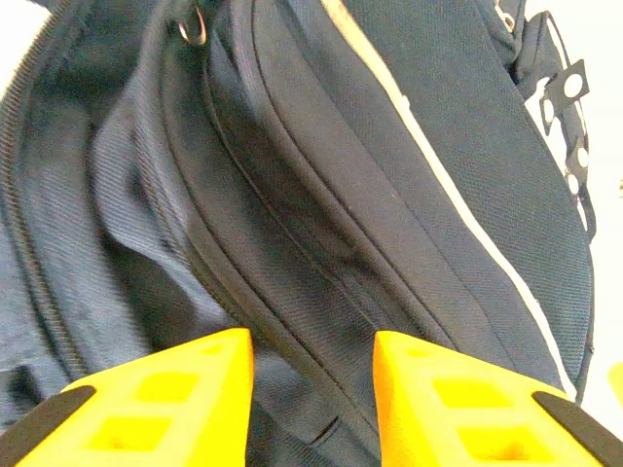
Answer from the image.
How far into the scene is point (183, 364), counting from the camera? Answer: 7.2 cm.
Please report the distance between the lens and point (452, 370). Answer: 7.0 cm.
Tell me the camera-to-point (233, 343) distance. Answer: 8.1 cm.
